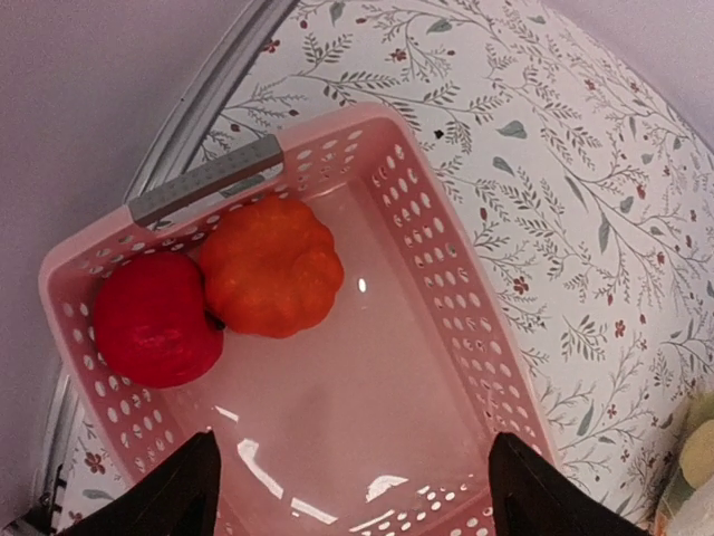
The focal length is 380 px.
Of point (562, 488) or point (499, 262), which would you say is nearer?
point (562, 488)

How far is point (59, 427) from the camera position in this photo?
23.1cm

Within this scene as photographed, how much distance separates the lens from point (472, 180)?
28.4 cm

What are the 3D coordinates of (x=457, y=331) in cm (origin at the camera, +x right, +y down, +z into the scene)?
(6.5, 4.2, 22.9)

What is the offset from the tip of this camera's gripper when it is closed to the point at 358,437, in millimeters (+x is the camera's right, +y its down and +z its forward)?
(3, 67, 149)

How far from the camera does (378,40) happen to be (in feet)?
0.942

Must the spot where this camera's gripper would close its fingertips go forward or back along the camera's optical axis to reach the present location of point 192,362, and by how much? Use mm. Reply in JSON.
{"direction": "forward", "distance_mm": 83}

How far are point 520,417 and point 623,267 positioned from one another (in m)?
0.211

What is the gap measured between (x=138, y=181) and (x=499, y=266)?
30.2cm

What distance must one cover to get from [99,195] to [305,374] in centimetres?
20.0

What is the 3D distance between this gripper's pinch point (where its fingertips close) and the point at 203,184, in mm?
134

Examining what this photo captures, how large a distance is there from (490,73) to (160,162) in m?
0.302

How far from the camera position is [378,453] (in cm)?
24.4

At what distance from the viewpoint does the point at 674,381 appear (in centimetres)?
30.4

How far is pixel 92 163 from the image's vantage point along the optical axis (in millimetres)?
212

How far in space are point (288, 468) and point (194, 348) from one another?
11.7cm

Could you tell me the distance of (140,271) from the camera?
0.575ft

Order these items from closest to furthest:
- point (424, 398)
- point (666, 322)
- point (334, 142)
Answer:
point (334, 142) < point (424, 398) < point (666, 322)

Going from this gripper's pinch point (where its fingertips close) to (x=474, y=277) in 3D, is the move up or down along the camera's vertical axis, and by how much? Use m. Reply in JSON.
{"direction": "up", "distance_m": 0.045}

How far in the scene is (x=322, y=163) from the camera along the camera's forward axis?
0.212 m

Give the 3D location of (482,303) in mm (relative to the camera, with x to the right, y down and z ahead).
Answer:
(68, 21, 191)

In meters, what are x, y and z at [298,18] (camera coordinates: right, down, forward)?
(-0.047, -0.210, 0.278)

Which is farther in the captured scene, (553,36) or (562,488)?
(553,36)

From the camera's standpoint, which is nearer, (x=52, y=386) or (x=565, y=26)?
(x=52, y=386)

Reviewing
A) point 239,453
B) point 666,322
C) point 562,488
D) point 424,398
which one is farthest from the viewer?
point 666,322

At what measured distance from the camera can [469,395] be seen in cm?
25.4

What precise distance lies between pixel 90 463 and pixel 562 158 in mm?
468
